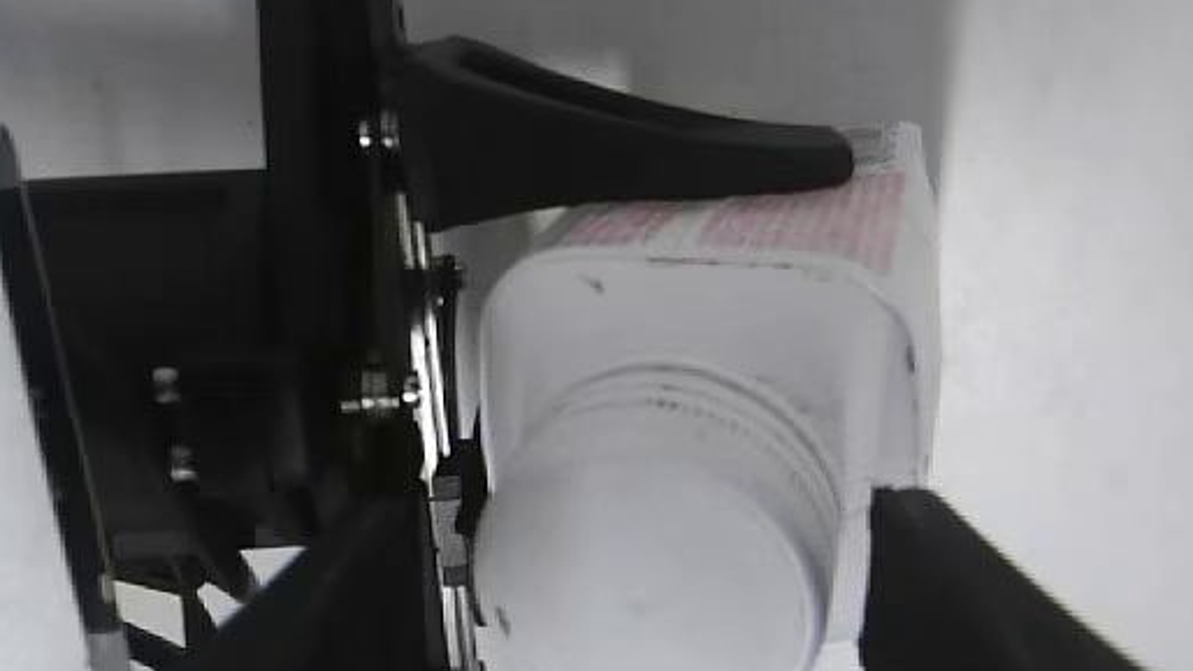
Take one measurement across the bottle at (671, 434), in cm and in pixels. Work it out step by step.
True size ≈ 6.0 cm
Edge pixels: (483, 434), (929, 434)
Size in the image = 929 − 483 = 446 px
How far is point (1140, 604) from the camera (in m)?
0.236
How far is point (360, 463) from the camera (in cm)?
18.7
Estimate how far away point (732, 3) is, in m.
0.205
